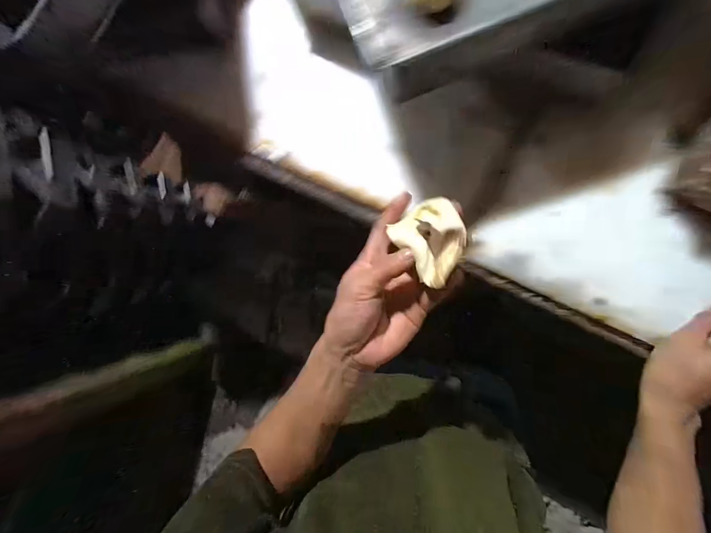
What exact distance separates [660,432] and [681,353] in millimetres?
80

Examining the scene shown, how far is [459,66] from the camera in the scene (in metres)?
0.334

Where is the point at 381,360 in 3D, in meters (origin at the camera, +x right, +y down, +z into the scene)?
(0.021, 0.075, 0.254)

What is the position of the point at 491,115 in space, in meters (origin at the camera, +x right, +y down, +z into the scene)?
(0.167, -0.185, 0.389)

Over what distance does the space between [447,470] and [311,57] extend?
562 mm

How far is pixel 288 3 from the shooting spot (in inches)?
16.27

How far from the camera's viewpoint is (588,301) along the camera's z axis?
1.251 ft

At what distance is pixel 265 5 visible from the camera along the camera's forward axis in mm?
411

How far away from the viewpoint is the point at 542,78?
1.143 feet

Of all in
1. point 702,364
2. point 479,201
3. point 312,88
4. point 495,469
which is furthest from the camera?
point 312,88

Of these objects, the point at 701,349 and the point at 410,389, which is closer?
the point at 701,349

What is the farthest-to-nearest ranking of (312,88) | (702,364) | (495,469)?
(312,88) > (495,469) > (702,364)

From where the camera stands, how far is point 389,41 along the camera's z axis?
331 millimetres

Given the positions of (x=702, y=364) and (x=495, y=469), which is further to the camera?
(x=495, y=469)

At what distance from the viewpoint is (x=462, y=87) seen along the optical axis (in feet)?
1.287

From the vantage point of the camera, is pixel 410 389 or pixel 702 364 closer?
pixel 702 364

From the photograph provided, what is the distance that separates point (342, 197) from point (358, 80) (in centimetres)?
18.9

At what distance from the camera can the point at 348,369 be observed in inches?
10.33

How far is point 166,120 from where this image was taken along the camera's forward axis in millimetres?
501

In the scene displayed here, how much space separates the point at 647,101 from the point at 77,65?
2.247 ft

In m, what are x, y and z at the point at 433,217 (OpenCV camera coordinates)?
(0.060, -0.038, 0.244)

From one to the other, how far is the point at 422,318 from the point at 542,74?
0.307 meters

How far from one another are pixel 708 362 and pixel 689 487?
12.4 centimetres
